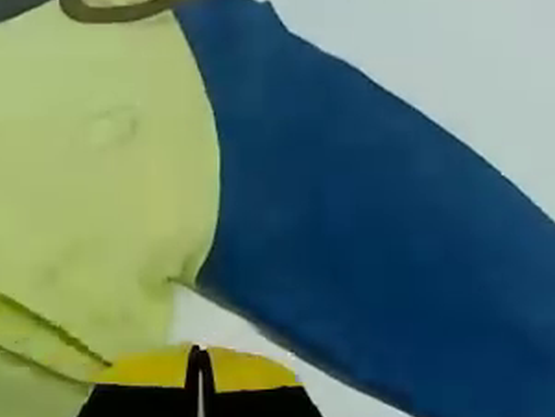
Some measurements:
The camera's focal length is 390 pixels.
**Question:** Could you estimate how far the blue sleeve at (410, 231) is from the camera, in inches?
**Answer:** about 6.5 inches

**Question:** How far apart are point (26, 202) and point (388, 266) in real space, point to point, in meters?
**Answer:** about 0.172 meters

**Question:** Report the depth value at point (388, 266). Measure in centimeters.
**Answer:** about 15.7 centimeters

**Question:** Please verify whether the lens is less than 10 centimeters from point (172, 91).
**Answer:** no

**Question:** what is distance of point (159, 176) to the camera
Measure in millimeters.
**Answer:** about 172 millimeters

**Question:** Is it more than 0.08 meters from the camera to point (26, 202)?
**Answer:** yes

